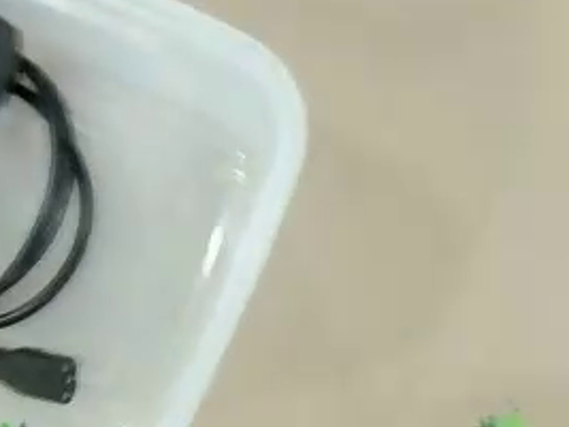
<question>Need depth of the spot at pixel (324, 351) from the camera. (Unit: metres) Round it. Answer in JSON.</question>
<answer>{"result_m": 0.38}</answer>
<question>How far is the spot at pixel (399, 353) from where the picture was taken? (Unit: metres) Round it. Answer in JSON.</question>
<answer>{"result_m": 0.38}</answer>
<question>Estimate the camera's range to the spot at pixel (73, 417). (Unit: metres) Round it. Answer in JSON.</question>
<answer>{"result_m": 0.37}</answer>
